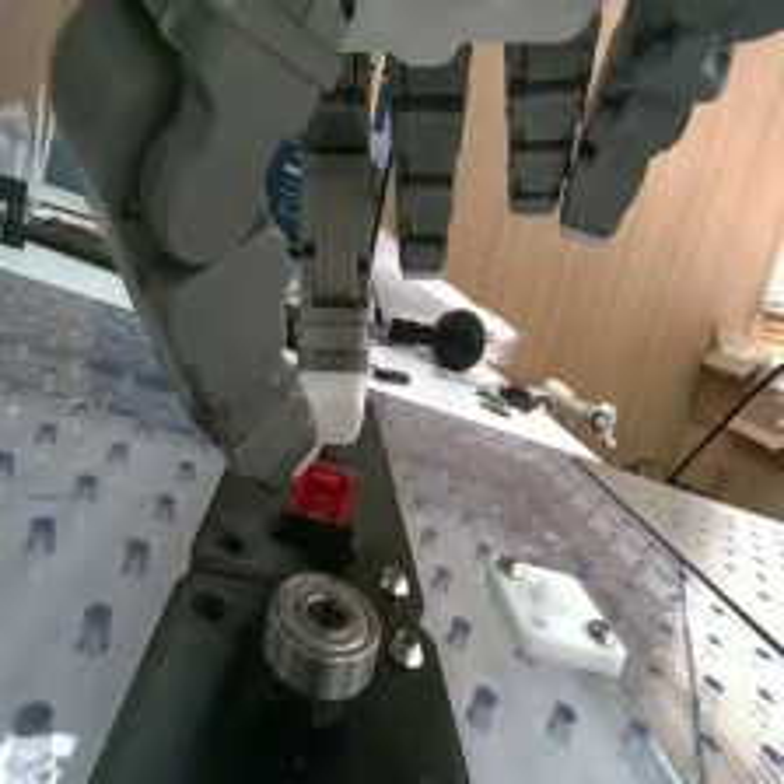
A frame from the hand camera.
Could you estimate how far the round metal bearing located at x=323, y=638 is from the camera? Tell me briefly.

Along the camera's viewing axis, the round metal bearing located at x=323, y=638 is 9.4 centimeters out.

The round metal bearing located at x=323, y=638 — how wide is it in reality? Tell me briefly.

The estimated width of the round metal bearing located at x=323, y=638 is 2.2 centimeters.

